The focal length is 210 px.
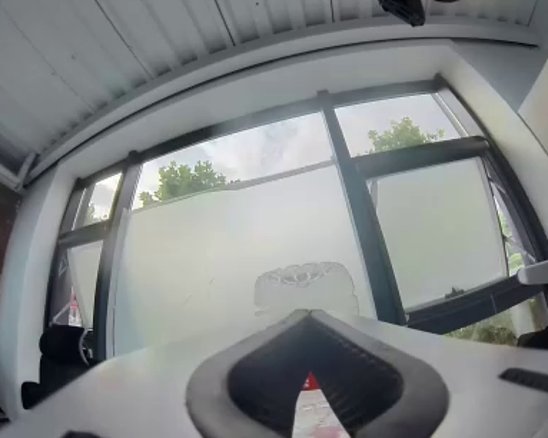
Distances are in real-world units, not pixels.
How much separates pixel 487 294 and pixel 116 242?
7.225ft

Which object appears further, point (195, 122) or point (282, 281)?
point (195, 122)

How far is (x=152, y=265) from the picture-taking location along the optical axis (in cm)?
130.8

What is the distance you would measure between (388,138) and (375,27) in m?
0.748

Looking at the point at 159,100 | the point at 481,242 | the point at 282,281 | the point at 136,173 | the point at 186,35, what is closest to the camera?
the point at 282,281

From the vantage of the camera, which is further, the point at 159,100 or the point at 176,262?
the point at 159,100

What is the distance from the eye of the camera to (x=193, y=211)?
1362 mm

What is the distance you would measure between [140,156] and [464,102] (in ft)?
8.436

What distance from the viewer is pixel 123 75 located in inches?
52.97

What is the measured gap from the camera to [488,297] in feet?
2.040

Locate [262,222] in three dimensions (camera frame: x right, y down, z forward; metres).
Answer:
(-0.064, 0.020, 1.184)

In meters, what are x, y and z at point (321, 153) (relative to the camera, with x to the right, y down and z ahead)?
(0.281, -0.395, 1.239)

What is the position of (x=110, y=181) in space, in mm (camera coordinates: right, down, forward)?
(-1612, -349, 1876)

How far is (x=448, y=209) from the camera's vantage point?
92.4cm

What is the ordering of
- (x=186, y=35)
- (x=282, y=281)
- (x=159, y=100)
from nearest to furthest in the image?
(x=282, y=281) < (x=186, y=35) < (x=159, y=100)

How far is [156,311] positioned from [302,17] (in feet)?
6.816

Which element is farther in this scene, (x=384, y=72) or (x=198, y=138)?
(x=198, y=138)

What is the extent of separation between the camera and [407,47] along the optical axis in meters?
0.991

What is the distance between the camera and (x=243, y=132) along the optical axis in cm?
151.7

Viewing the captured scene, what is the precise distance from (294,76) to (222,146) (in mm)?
703

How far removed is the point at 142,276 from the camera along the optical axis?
1301mm

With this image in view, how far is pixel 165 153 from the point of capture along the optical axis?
1.686 metres

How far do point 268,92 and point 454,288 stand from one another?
1614mm
